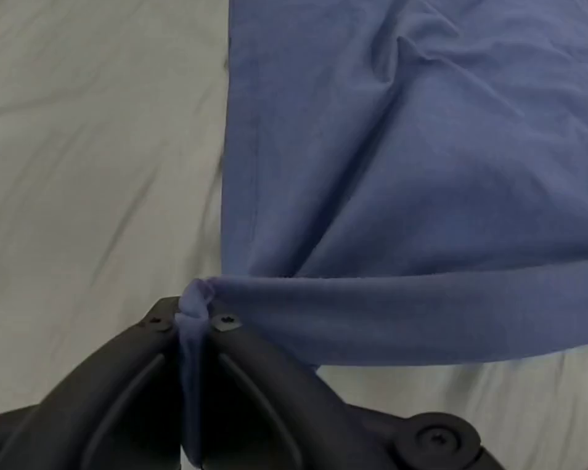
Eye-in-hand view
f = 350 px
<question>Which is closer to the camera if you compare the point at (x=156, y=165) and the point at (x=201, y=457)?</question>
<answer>The point at (x=201, y=457).</answer>
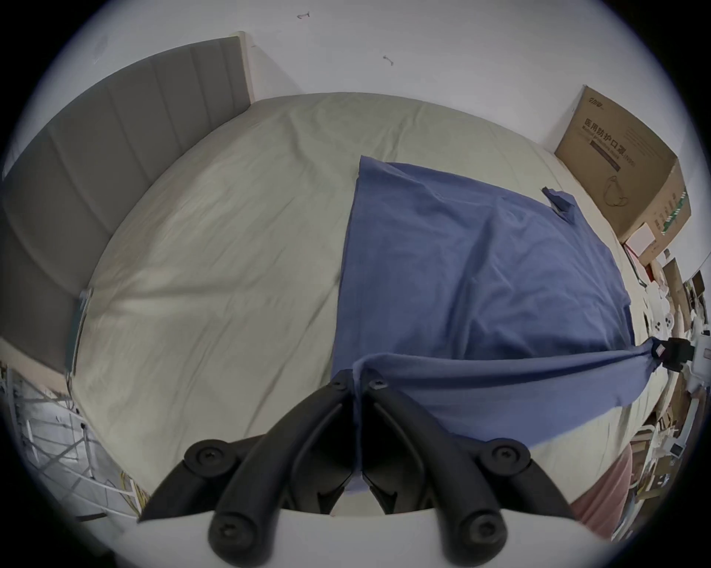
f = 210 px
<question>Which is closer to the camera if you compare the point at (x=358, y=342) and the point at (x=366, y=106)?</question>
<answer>The point at (x=358, y=342).</answer>
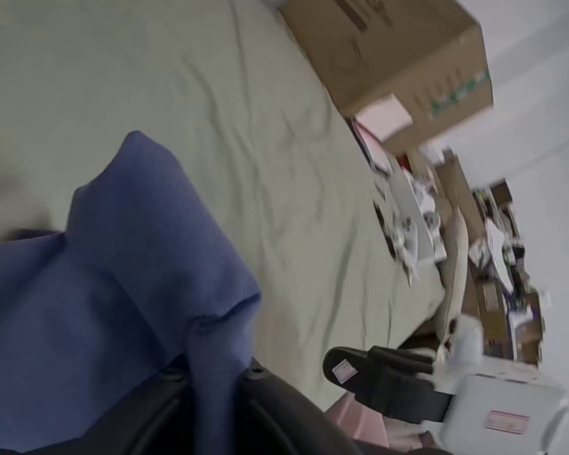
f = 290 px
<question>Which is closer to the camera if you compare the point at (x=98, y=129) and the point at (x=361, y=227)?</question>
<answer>The point at (x=98, y=129).</answer>
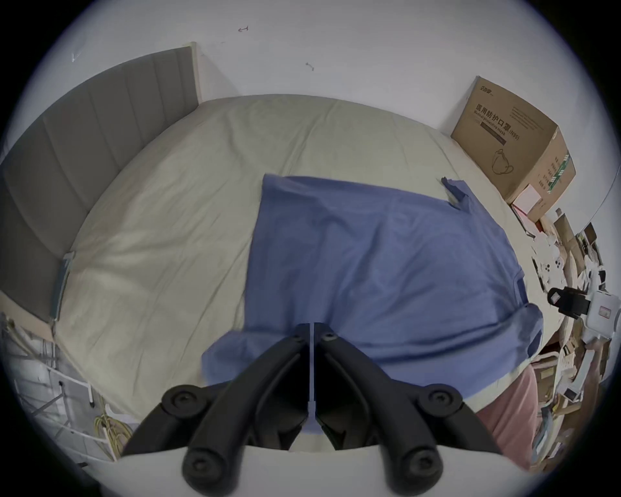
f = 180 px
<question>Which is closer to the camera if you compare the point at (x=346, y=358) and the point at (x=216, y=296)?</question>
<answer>The point at (x=346, y=358).</answer>
